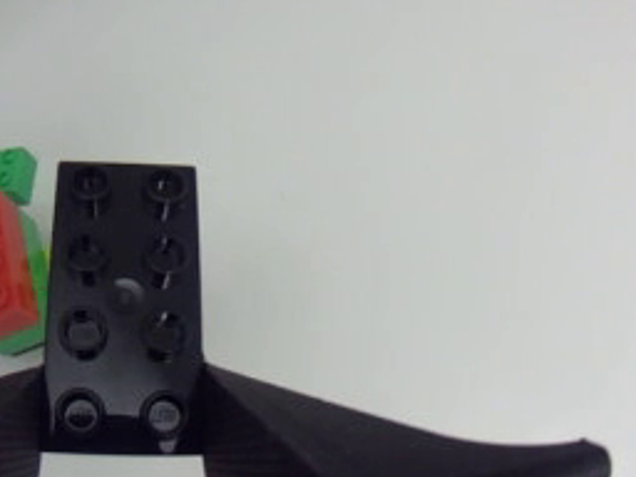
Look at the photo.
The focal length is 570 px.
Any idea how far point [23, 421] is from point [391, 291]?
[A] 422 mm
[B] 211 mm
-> B
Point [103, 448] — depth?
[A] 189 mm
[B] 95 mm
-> B
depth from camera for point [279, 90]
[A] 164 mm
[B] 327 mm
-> B
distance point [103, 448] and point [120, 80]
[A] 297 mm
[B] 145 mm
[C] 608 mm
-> A
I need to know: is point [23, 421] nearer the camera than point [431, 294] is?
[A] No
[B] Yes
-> B
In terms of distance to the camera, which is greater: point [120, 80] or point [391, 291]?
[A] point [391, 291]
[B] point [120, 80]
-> B
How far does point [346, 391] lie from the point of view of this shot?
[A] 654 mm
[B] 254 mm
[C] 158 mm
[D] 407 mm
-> B
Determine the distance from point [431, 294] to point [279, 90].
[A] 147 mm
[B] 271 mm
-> A
